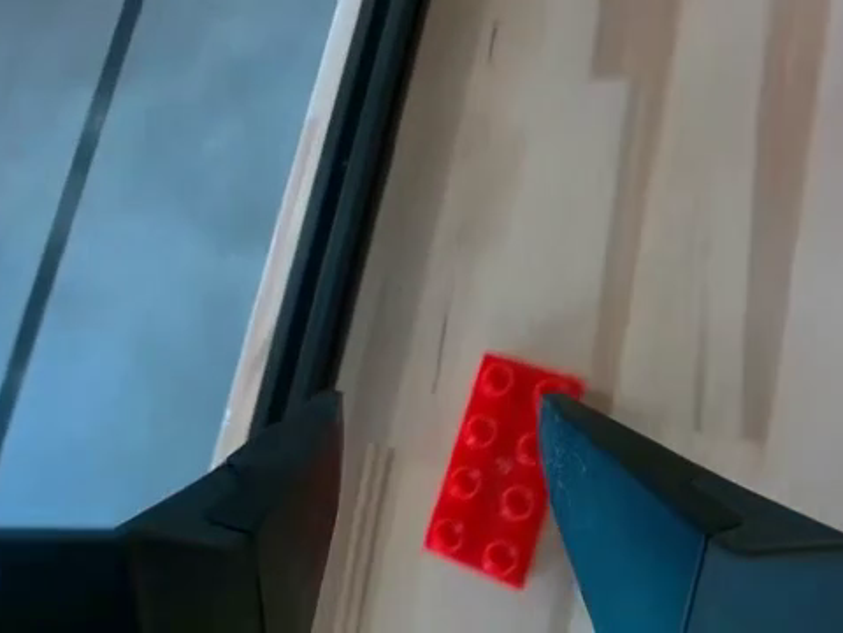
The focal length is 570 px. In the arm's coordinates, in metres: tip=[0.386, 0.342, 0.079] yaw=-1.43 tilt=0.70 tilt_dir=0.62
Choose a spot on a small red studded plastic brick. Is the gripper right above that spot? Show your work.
Small red studded plastic brick: pixel (497, 473)
Going straight down, the gripper lands at: (514, 439)
Error right in the image ≈ -0.006 m
Error up in the image ≈ -0.010 m
Image right, in the arm's axes = (cos(yaw), sin(yaw)) = (cos(-1.43), sin(-1.43)) = (0.140, -0.990)
Image up, in the arm's axes = (-sin(yaw), cos(yaw)) = (0.990, 0.140)
Move = error right × image right + error up × image up = -0.006 × (0.140, -0.990) + (-0.010) × (0.990, 0.140) = (-0.011, 0.005) m
Goal = tip + move = (0.386, 0.342) + (-0.011, 0.005) = (0.375, 0.347) m
Distance to move = √((-0.011)² + 0.005²) = 0.012 m
Lined up (within 0.02 m)? 0.012 < 0.02, so yes
